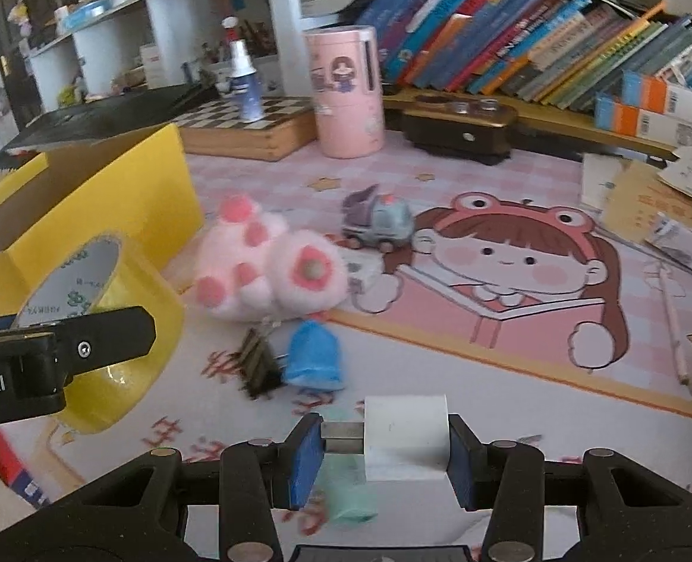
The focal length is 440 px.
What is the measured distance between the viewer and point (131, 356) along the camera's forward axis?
0.15m

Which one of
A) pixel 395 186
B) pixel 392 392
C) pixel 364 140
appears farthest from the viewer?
pixel 364 140

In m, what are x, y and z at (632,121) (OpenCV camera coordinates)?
(0.353, -0.211, 0.448)

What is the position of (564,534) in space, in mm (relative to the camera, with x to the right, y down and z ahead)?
(104, 121, 169)

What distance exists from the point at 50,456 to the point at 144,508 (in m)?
0.27

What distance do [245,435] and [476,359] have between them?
0.498ft

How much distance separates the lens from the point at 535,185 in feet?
1.45

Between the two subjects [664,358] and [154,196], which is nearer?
[664,358]

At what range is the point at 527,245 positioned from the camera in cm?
36.0

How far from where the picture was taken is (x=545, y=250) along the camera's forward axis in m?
0.35

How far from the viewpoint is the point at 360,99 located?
50.0cm

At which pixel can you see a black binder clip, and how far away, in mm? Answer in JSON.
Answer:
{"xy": [260, 366], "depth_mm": 271}

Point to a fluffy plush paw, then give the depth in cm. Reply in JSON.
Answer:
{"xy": [272, 272], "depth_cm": 28.3}

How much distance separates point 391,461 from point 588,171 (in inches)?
18.45

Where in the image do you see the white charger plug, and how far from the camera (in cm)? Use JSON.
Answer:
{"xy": [408, 438], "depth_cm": 11.3}

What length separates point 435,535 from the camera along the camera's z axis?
0.19 metres

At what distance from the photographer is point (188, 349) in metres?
0.31

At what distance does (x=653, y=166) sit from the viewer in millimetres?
462

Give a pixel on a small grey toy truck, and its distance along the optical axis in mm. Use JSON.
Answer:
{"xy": [378, 218], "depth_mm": 361}

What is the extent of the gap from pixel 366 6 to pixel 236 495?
0.73 metres

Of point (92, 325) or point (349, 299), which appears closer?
point (92, 325)
